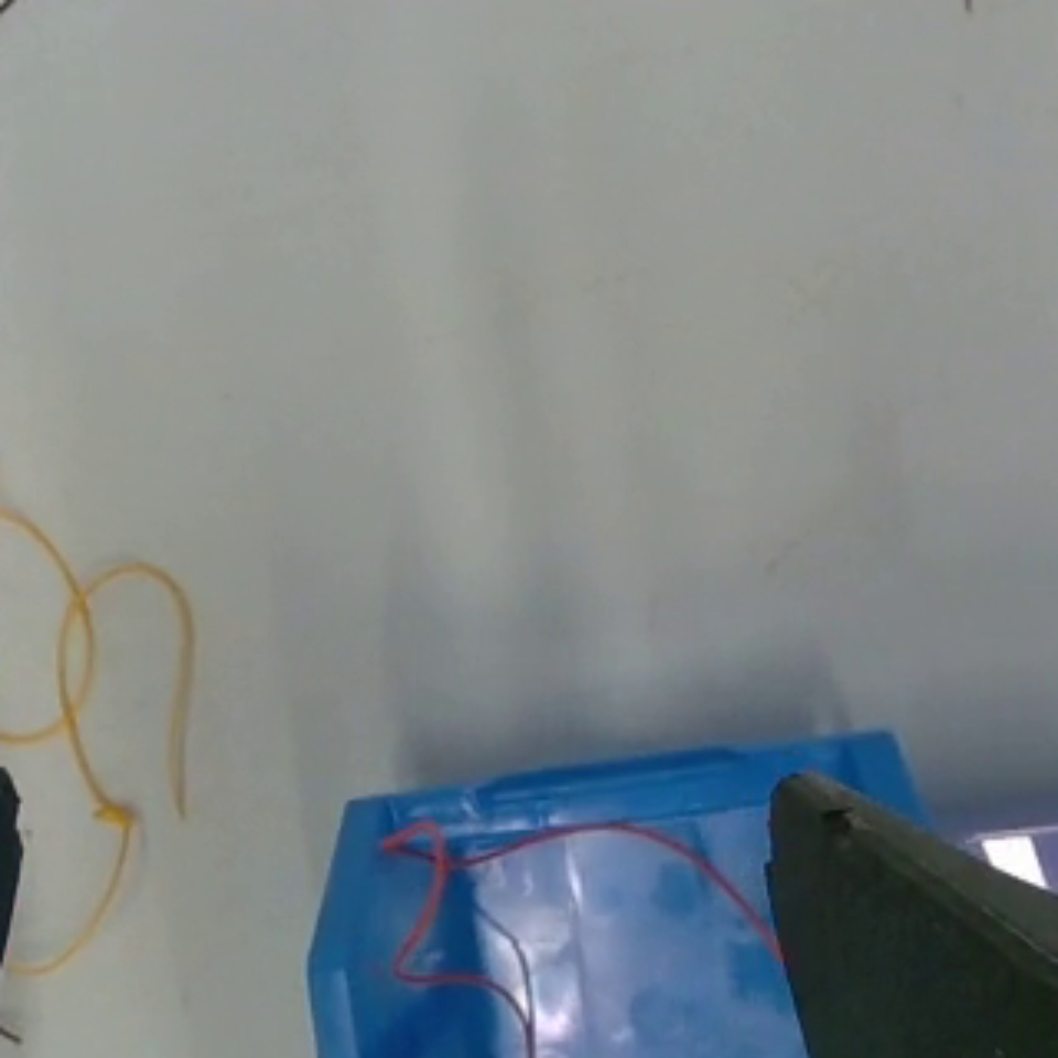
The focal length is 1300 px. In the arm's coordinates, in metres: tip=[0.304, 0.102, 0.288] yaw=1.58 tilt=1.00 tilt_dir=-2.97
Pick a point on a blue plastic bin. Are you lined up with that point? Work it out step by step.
Blue plastic bin: pixel (659, 1006)
Where the gripper would land, going straight down: (593, 780)
Gap right in the image ≈ 0.013 m
Gap up in the image ≈ -0.070 m
Image right, in the arm's axes = (cos(yaw), sin(yaw)) = (cos(1.58), sin(1.58)) = (-0.009, 1.000)
Image up, in the arm's axes = (-sin(yaw), cos(yaw)) = (-1.000, -0.009)
Move = gap right × image right + gap up × image up = 0.013 × (-0.009, 1.000) + (-0.070) × (-1.000, -0.009) = (0.070, 0.014) m
New position = tip + move = (0.304, 0.102) + (0.070, 0.014) = (0.374, 0.116) m
Length of the move = √(0.070² + 0.014²) = 0.071 m
Lined up (within 0.02 m)? 0.071 ≥ 0.02, so no
